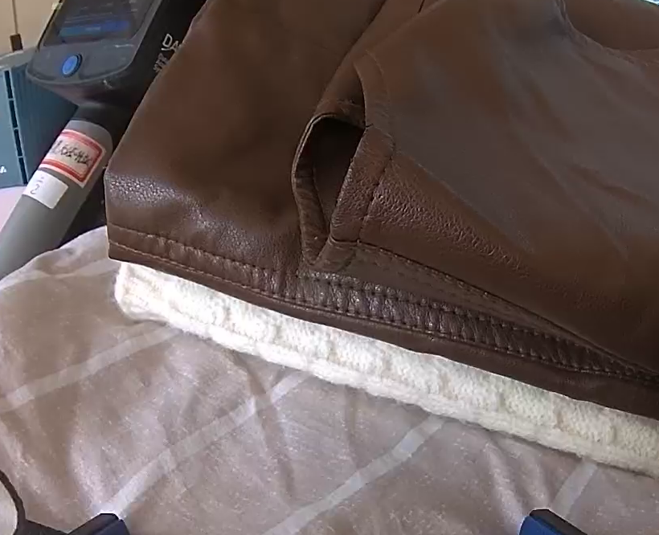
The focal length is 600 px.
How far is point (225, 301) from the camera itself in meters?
0.189

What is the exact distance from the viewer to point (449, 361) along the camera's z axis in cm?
17.0

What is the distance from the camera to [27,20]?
1429 mm

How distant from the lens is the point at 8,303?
18.9 cm

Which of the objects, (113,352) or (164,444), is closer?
(164,444)

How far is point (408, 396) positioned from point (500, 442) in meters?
0.031

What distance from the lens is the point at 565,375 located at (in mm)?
150

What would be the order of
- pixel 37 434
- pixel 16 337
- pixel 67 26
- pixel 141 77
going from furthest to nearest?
pixel 67 26 → pixel 141 77 → pixel 16 337 → pixel 37 434

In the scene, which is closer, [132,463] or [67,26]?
[132,463]

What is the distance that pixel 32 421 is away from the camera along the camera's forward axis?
0.160 m

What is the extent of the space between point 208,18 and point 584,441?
7.12 inches

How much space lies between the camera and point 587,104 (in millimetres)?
183

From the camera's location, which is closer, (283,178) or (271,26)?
(283,178)

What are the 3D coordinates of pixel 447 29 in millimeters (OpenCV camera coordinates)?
(37, -78, 182)

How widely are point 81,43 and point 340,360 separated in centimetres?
19.5

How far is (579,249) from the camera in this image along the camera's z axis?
0.401 feet

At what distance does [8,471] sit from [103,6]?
21.4cm

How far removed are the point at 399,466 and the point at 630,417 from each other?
0.069 meters

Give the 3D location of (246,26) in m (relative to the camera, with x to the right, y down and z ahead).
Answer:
(-0.028, -0.084, 0.195)

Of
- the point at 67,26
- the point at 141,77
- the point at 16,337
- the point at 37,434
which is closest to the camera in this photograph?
the point at 37,434

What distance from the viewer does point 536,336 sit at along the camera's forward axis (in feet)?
0.492

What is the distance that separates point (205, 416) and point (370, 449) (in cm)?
5.1

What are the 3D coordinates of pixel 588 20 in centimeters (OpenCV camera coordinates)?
(12.0, -12.2, 25.0)
